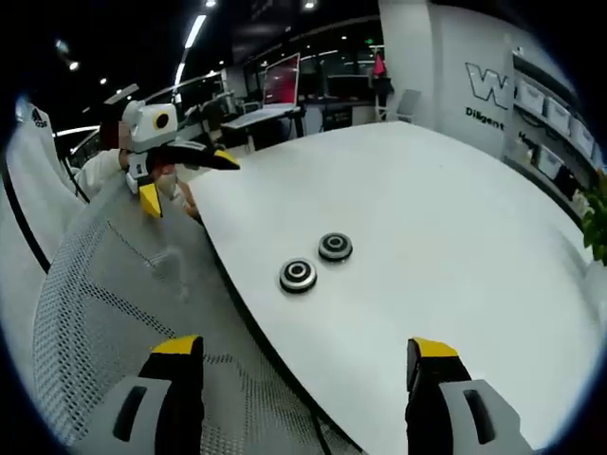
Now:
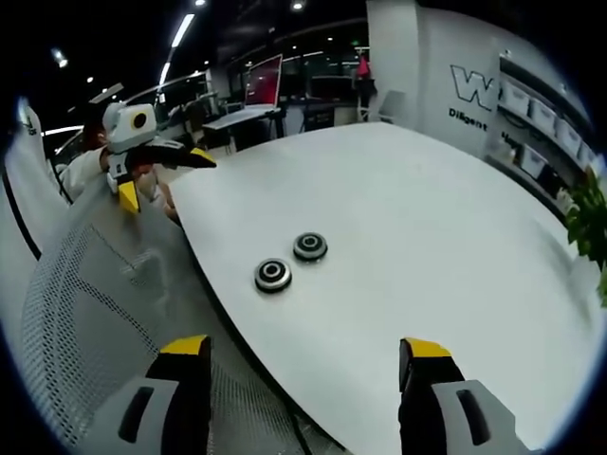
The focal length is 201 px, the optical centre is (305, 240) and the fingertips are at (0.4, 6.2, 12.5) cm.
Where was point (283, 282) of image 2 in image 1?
[308, 282]
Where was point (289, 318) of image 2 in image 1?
[314, 320]
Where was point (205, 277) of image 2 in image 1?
[227, 275]
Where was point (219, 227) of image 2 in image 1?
[242, 227]
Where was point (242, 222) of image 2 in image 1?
[265, 221]
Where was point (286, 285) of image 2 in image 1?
[311, 285]
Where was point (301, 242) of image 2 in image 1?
[326, 242]
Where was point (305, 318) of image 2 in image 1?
[330, 320]
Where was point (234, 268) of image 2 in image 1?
[259, 267]
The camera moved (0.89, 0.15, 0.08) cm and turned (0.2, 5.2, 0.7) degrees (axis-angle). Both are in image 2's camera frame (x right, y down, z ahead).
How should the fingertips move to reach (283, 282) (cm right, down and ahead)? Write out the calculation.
Match in image 1: (308, 282)
Lens distortion: small
With the camera's turn undone = (308, 282) rotated by (-0.2, -5.2, -0.7) degrees = (290, 283)
Shift in x = 290 − 283 = 7 px, too small to triangulate
Estimated depth ≈ 21.7 cm
Right of the camera = (x − centre x) × depth ÷ focal length = (283 − 305) × 21.7 ÷ 201 = -2.4 cm
Down from the camera = (y − centre y) × depth ÷ focal length = (282 − 240) × 21.7 ÷ 201 = 4.5 cm
From the fingertips = (right, down, depth) − fingertips = (-2.4, 4.5, 21.7) − (0.4, 6.2, 12.5) = (-2.8, -1.7, 9.2) cm
Would the fingertips close on that exact spot? no
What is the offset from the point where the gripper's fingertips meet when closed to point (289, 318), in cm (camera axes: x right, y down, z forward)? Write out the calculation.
Match in image 1: (314, 320)
Lens distortion: small
With the camera's turn undone = (314, 320) rotated by (-0.2, -5.2, -0.7) degrees = (297, 321)
Shift in x = 297 − 289 = 8 px, too small to triangulate
Estimated depth ≈ 20.2 cm
Right of the camera ≈ -1.7 cm
Down from the camera ≈ 8.3 cm
From the fingertips = (right, down, depth) − fingertips = (-1.7, 8.3, 20.2) − (0.4, 6.2, 12.5) = (-2.1, 2.1, 7.7) cm
Would the fingertips close on that exact spot? no
